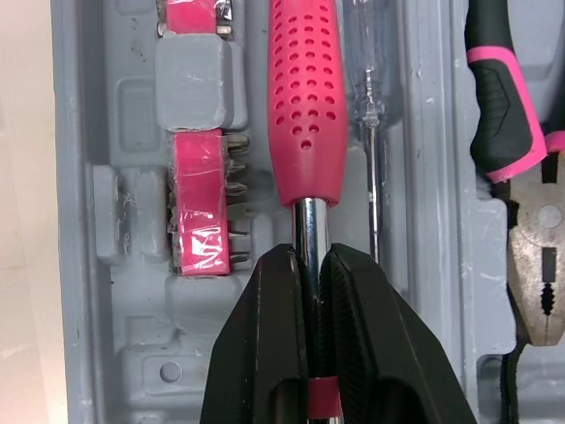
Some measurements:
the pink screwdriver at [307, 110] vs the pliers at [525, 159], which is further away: the pliers
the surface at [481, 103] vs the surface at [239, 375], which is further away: the surface at [481, 103]
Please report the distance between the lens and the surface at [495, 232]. 12.3 cm
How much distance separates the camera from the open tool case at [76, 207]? 12.0 cm
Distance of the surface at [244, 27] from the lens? 12.8 cm
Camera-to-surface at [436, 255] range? 12.0 cm
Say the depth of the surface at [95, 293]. 12.3 cm
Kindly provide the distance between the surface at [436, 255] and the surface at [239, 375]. 8.2 cm
